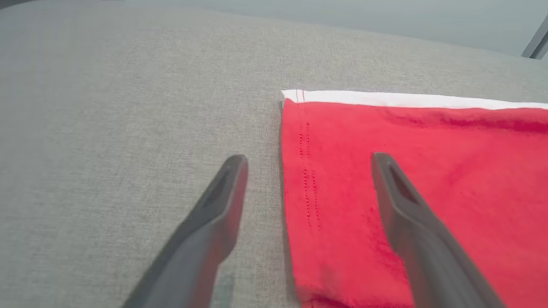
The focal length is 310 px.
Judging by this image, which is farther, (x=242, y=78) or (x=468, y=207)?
(x=242, y=78)

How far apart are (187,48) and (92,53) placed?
78 mm

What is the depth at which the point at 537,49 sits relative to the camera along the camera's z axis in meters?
0.645

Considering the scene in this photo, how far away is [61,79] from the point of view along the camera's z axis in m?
0.256

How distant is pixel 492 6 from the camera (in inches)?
23.30

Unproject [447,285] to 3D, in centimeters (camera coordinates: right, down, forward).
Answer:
(3.4, 2.6, 6.0)

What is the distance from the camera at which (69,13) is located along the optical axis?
1.100 ft

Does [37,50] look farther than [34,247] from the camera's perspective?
Yes

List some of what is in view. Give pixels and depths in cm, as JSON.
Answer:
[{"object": "garment", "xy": [481, 196], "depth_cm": 18.4}]

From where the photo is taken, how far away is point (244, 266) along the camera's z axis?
0.166 m

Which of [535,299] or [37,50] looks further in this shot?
[37,50]

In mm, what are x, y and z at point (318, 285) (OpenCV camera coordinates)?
(21, 60, 151)

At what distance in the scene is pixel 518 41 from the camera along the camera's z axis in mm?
646

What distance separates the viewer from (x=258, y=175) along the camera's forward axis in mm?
201

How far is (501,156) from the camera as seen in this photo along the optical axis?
0.675ft

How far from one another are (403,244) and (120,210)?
0.509ft

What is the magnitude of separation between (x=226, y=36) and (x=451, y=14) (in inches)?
21.73

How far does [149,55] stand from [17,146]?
124mm
